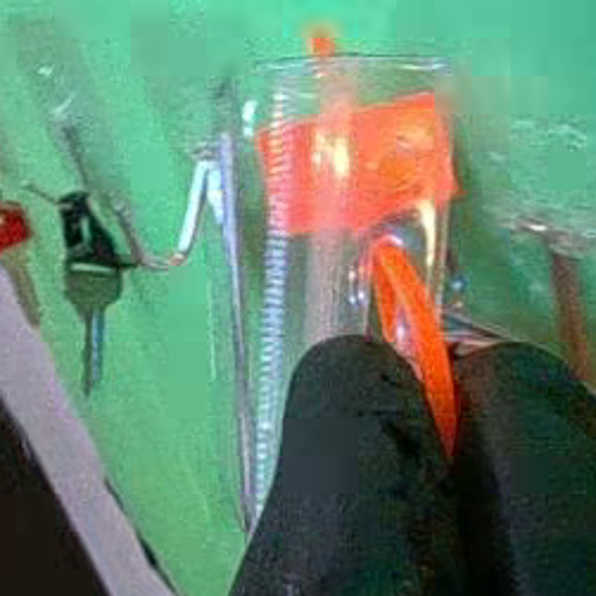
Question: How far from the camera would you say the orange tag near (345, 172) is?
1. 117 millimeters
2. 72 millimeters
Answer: 1.

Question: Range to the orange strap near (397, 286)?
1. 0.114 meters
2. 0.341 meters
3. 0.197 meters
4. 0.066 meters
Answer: 1.

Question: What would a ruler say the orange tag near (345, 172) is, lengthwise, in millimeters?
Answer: 23 millimeters

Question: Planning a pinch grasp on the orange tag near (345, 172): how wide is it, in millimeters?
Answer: 14 millimeters

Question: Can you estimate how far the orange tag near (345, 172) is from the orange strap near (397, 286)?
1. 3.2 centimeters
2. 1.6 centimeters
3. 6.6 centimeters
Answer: 2.

